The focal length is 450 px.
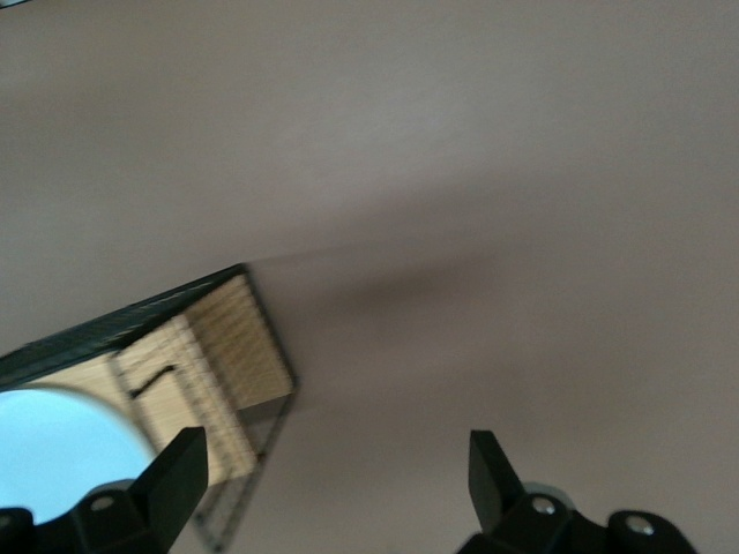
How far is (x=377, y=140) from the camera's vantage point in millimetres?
458

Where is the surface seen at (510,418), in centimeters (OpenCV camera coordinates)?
(16.4, 16.5, 52.7)

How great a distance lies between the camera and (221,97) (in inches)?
17.92

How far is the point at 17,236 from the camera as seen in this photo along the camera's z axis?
19.81 inches

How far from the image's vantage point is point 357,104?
0.450m

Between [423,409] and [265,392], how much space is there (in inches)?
7.35

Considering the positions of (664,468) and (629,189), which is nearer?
(629,189)

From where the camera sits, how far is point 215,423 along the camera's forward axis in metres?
0.369

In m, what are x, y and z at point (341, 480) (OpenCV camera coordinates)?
(-0.040, 0.256, 0.563)

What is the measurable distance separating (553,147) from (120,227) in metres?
0.472

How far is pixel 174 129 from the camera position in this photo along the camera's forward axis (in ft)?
1.528

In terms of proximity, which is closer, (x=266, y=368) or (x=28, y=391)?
(x=28, y=391)

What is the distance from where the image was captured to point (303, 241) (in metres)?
0.489

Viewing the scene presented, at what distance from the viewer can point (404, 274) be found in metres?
0.491

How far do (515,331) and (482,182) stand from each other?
0.170 meters

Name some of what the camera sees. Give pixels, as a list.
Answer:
- basket [139, 317]

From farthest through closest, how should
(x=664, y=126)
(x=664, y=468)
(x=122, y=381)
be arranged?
(x=664, y=468)
(x=664, y=126)
(x=122, y=381)

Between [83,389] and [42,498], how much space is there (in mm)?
116
